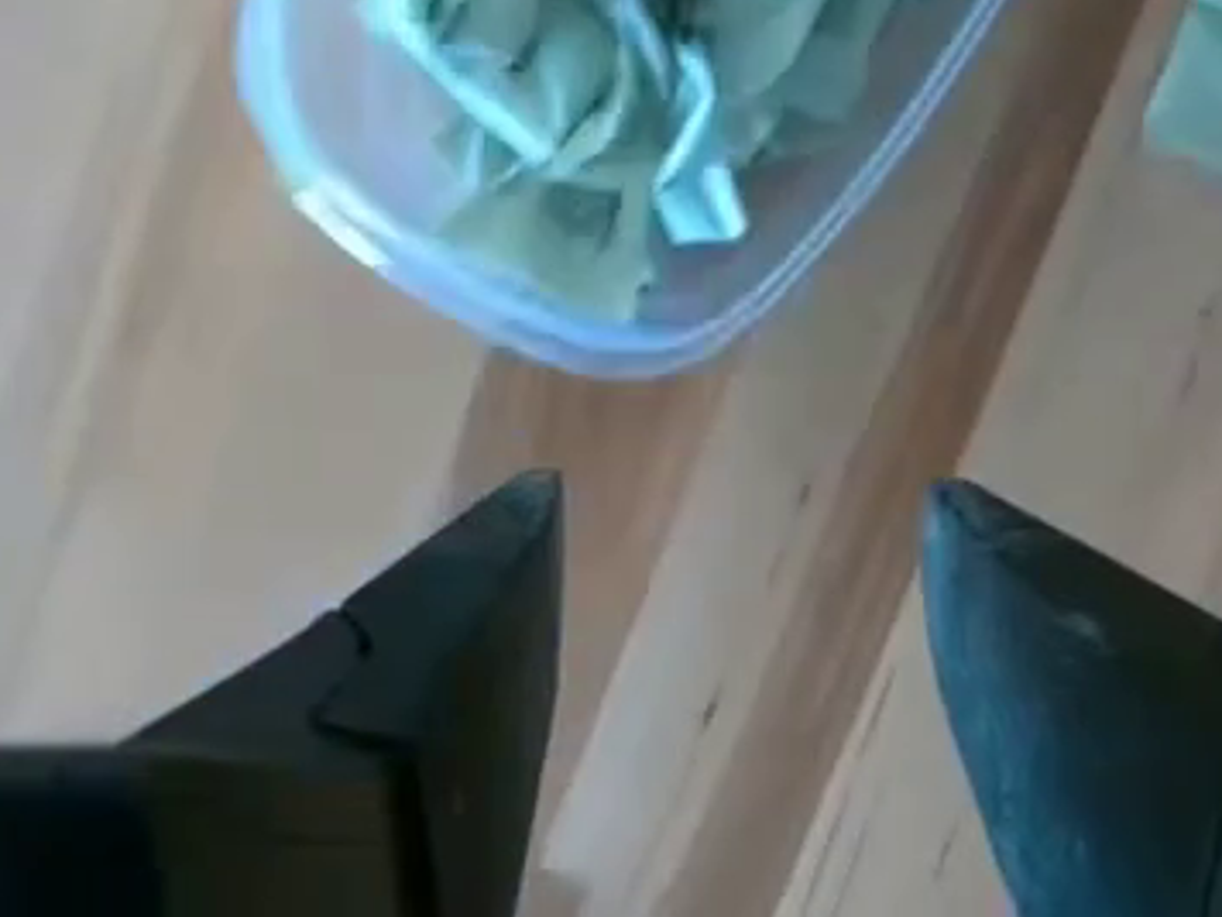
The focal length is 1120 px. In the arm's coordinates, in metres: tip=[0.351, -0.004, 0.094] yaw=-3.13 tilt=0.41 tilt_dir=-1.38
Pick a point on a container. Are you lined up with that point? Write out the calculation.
Container: at (348, 108)
Spot straight below the gripper: (755, 475)
Offset right in the image ≈ -0.075 m
Offset up in the image ≈ 0.068 m
Image right, in the arm's axes = (cos(yaw), sin(yaw)) = (cos(-3.13), sin(-3.13)) = (-1.000, -0.012)
Image up, in the arm's axes = (-sin(yaw), cos(yaw)) = (0.012, -1.000)
Move = offset right × image right + offset up × image up = -0.075 × (-1.000, -0.012) + 0.068 × (0.012, -1.000) = (0.076, -0.067) m
Target = tip + move = (0.351, -0.004) + (0.076, -0.067) = (0.427, -0.071) m
Length of the move = √(0.076² + (-0.067)²) = 0.101 m
Lined up (within 0.02 m)? 0.101 ≥ 0.02, so no
